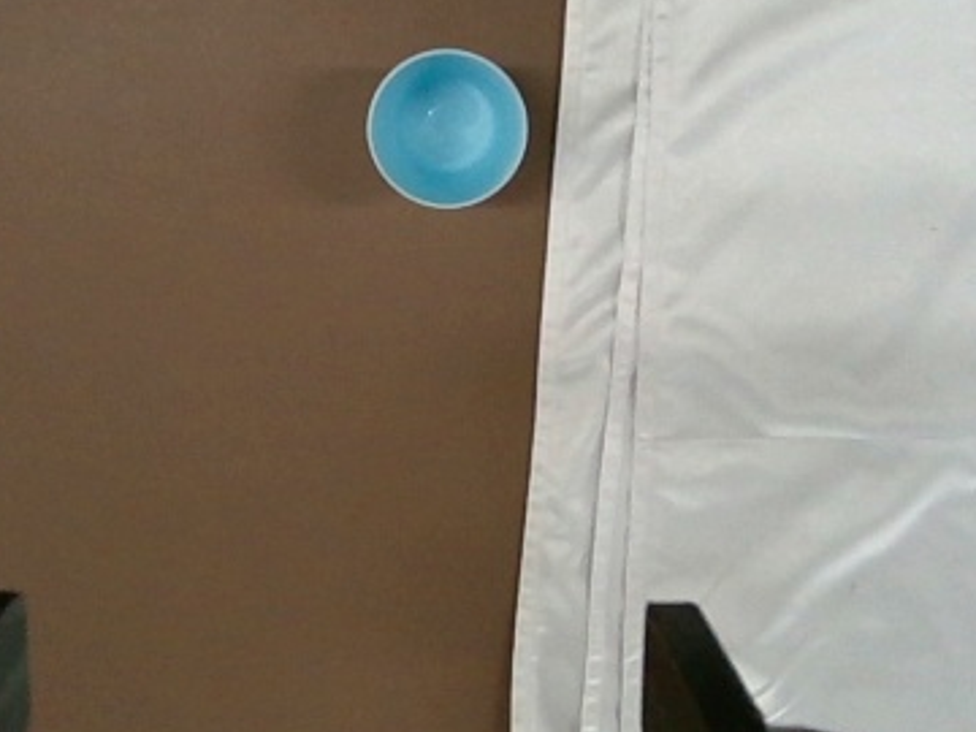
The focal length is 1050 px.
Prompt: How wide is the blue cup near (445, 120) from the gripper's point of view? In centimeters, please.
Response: 9 cm

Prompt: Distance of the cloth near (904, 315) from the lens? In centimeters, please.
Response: 59 cm

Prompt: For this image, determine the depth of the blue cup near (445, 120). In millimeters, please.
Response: 586 mm

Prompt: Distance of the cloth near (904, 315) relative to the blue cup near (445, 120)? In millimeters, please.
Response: 281 mm

